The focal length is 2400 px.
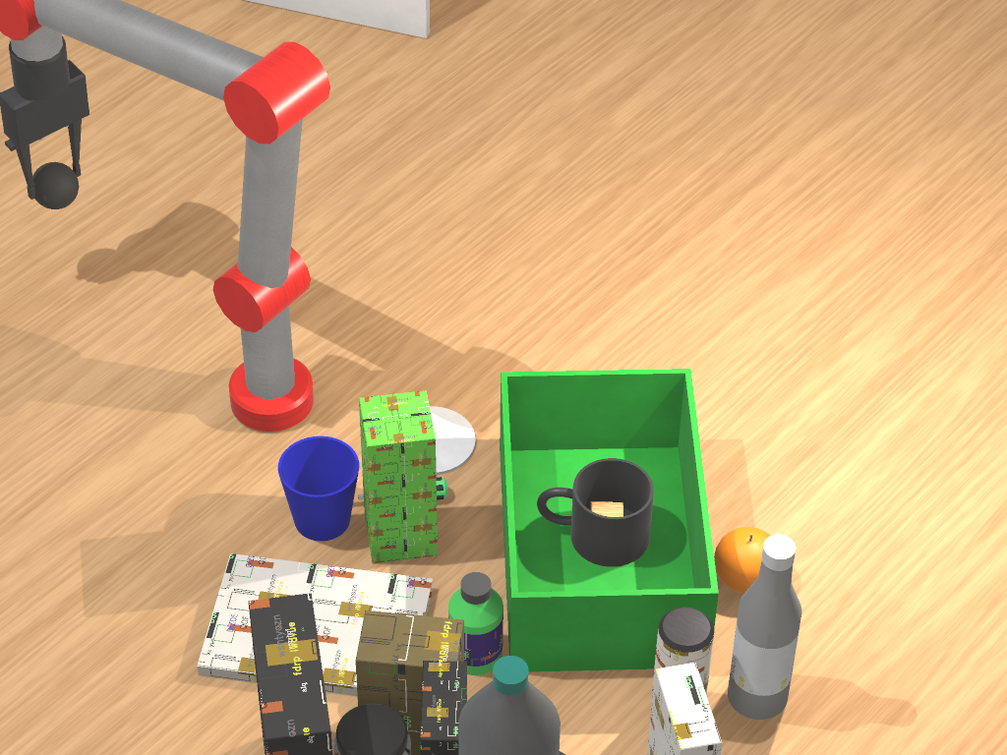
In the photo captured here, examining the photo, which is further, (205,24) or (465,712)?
(205,24)

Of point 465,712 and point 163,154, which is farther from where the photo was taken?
point 163,154

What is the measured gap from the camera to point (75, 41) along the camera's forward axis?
3.076 metres

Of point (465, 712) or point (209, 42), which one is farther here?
point (209, 42)

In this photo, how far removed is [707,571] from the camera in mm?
2349

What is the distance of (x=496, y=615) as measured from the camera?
2344 mm

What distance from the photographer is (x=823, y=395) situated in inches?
104.83

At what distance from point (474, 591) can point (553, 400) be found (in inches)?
11.59

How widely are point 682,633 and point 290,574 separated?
435 millimetres

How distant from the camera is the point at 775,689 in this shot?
2.329m

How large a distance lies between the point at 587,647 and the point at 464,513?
0.242m

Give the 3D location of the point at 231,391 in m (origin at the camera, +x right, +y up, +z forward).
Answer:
(-0.296, -0.016, 2.612)

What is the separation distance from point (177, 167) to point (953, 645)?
1.111m

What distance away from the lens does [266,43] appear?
307.7cm

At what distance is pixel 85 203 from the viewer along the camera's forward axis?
286.6 centimetres

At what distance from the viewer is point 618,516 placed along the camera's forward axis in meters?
2.485

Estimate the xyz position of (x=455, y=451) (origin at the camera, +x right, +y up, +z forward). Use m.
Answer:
(-0.052, -0.080, 2.594)

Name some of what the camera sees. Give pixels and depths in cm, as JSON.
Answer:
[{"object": "box", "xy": [398, 476], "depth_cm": 239.8}, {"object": "bottle", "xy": [766, 635], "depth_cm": 226.4}]
